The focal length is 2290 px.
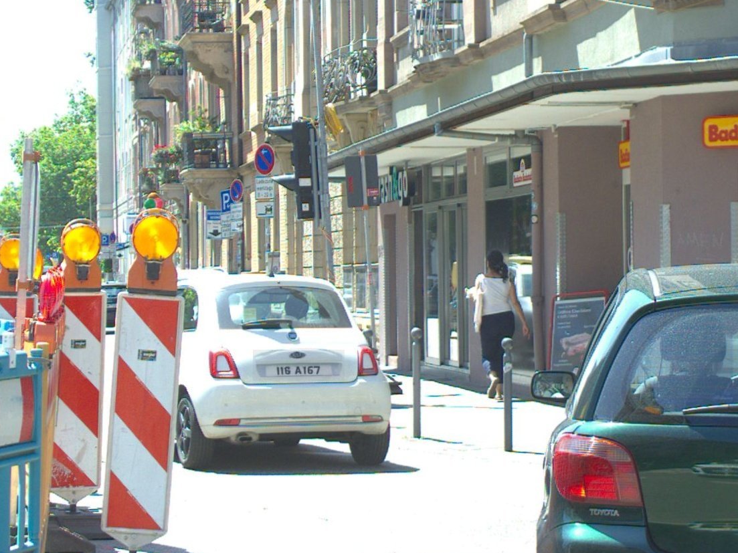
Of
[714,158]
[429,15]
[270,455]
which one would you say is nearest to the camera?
[270,455]

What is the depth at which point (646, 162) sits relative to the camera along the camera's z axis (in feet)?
81.8

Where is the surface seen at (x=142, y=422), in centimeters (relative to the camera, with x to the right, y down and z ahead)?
(-118, 76, 1196)

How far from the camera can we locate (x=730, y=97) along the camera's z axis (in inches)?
821

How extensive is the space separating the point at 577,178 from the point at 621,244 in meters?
1.68

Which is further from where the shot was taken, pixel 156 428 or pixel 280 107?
pixel 280 107

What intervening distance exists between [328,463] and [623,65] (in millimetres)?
8248

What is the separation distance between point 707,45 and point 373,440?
19.5 feet

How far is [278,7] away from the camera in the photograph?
60.3 meters

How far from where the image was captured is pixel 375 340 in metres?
17.2

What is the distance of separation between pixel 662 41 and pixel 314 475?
26.0ft

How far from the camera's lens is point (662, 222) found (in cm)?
2492

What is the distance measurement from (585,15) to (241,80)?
4742 cm

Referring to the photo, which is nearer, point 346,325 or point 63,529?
point 63,529

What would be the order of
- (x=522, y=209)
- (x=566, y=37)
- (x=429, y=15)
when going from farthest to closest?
(x=429, y=15) → (x=522, y=209) → (x=566, y=37)

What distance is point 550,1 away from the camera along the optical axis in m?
28.3

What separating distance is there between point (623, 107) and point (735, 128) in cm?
130

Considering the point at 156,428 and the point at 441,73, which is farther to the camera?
the point at 441,73

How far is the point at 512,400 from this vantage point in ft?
83.1

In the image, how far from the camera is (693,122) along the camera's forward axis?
2148 centimetres

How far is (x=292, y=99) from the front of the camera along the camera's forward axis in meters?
57.9

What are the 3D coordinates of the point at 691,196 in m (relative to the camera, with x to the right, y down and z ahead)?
(3.02, -0.74, 21.59)

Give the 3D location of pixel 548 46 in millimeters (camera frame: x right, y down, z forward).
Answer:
(2199, -2797, 28149)
